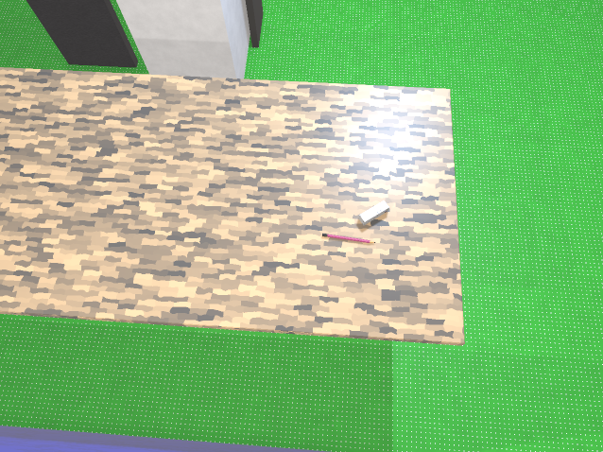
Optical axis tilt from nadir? approximately 22 deg
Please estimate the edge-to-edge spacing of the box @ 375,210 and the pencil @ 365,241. approximately 3.7 centimetres
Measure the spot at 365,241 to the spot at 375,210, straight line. approximately 8.1 centimetres
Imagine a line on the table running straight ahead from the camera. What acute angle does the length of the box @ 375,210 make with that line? approximately 60 deg
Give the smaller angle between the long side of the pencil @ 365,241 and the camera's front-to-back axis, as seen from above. approximately 79 deg
